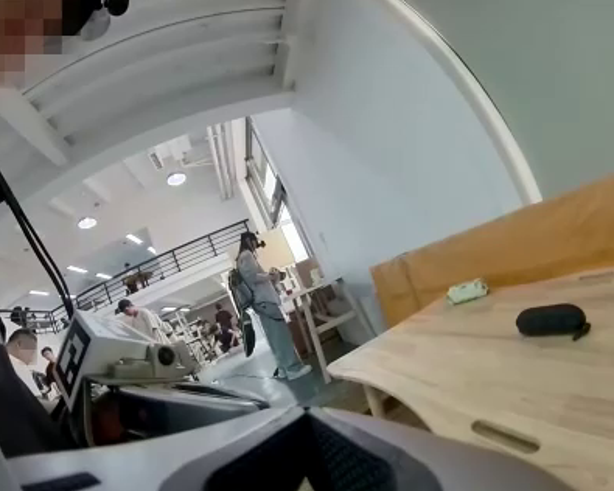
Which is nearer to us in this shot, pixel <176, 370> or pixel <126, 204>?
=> pixel <176, 370>
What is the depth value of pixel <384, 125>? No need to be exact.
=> 4 feet
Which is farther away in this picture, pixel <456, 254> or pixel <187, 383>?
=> pixel <456, 254>
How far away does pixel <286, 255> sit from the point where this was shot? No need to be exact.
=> 11 feet
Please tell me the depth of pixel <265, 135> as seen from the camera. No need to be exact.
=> 10 feet
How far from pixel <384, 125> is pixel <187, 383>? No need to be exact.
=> 5 feet
